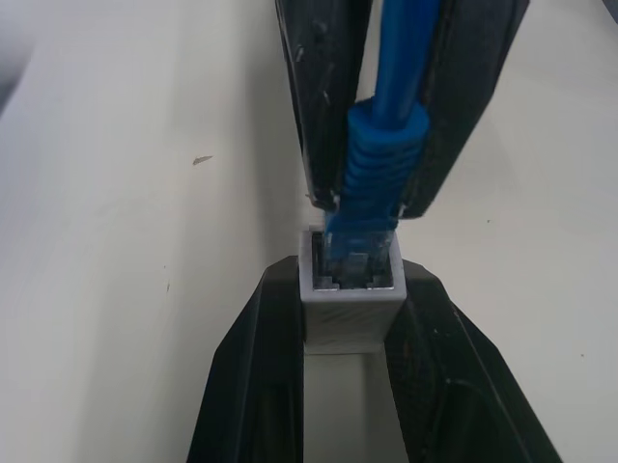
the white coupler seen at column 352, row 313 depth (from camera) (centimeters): 7.6
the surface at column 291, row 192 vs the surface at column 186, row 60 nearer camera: surface at column 291, row 192
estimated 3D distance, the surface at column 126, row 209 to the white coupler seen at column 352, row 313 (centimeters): 8.4
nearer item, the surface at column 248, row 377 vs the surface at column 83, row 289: surface at column 248, row 377
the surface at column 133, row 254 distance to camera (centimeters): 11.3
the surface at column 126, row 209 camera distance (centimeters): 12.1
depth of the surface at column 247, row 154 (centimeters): 13.2
